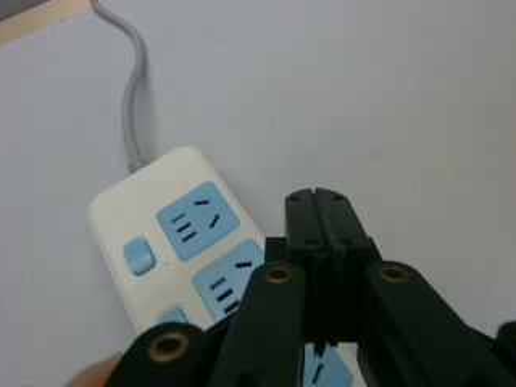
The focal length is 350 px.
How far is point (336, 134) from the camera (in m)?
0.235
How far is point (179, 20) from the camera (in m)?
0.322
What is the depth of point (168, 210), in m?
0.183
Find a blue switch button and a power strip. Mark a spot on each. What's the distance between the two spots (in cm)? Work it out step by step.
Blue switch button: at (139, 253), depth ≈ 17.1 cm
Power strip: at (179, 237), depth ≈ 17.4 cm
Gap across the image ≈ 2.0 cm
Depth gap = 17.4 − 17.1 = 0.3 cm
Total distance = √(gap across the image² + depth gap²) = √(2.0² + 0.3²) = 2.0 cm
